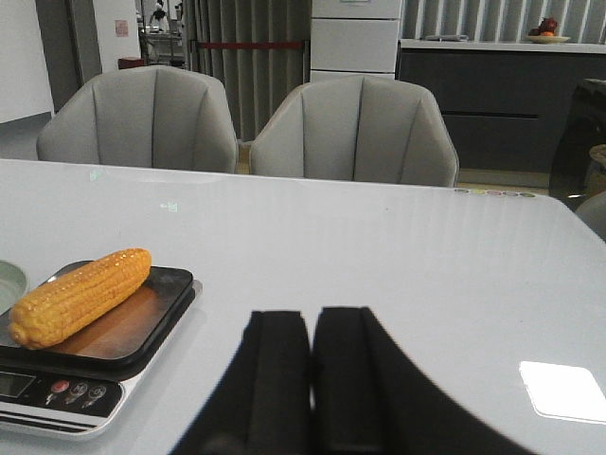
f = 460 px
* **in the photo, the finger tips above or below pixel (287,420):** above
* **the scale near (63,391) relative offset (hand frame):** left 17.5 cm, down 16.6 cm and forward 17.4 cm
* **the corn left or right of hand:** left
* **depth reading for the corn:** 36.1 cm
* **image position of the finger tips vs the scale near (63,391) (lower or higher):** higher
